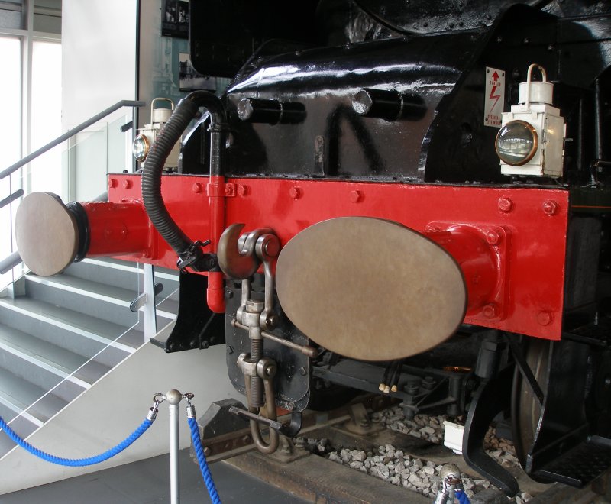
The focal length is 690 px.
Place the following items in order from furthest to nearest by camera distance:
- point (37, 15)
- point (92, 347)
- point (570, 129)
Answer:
point (37, 15)
point (92, 347)
point (570, 129)

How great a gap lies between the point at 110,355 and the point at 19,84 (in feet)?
19.6

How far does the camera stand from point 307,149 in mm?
2523

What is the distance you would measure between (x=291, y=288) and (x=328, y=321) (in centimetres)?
14

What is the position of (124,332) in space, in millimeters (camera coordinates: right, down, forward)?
(-957, 427, 3680)

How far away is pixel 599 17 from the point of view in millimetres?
2215

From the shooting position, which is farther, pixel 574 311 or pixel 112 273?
pixel 112 273

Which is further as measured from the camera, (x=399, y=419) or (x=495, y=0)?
(x=399, y=419)

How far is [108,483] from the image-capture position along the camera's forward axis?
3.26 meters

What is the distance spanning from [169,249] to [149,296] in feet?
3.67

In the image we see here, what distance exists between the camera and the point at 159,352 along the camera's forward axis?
11.8 feet

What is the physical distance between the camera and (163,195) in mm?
2762

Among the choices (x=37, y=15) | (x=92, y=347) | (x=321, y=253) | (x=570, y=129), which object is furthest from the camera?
(x=37, y=15)

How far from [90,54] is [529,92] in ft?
14.4

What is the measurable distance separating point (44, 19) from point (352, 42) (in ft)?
21.6

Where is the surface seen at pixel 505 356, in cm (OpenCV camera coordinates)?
(65, 34, 225)

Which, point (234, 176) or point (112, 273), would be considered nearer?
point (234, 176)

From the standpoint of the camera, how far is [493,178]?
226 centimetres

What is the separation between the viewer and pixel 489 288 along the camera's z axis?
1765 mm

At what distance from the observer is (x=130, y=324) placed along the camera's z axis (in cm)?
374

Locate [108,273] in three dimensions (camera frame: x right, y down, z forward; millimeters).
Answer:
(-1168, 124, 4105)

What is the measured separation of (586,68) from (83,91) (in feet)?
14.2

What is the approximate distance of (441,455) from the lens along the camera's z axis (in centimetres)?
334
